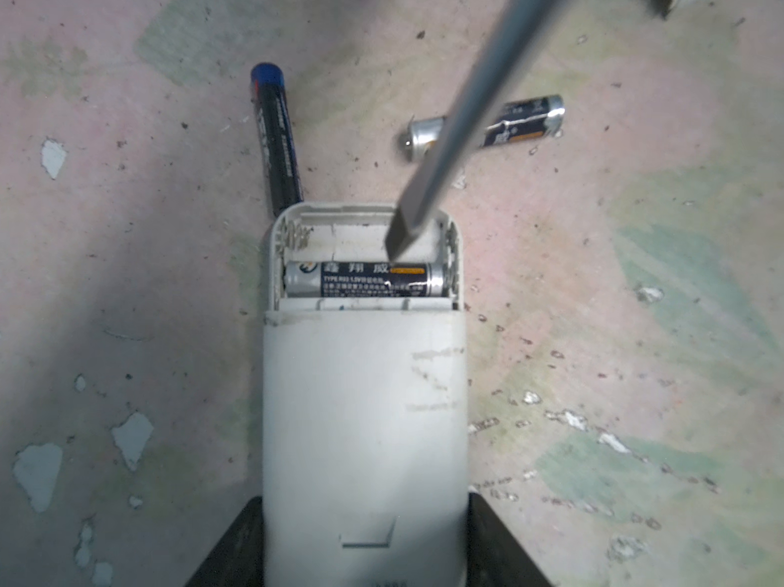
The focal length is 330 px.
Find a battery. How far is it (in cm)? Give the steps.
Pixel: (311, 279)
Edge pixels: (284, 279), (444, 279)
Apparent size = 444 − 284 = 160 px
Actual size ≈ 4.3 cm
Distance = focal length × actual size / apparent size = 330 × 4.3 / 160 = 8.9 cm
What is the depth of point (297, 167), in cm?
10.3
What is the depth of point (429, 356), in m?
0.085
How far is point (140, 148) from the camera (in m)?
0.113
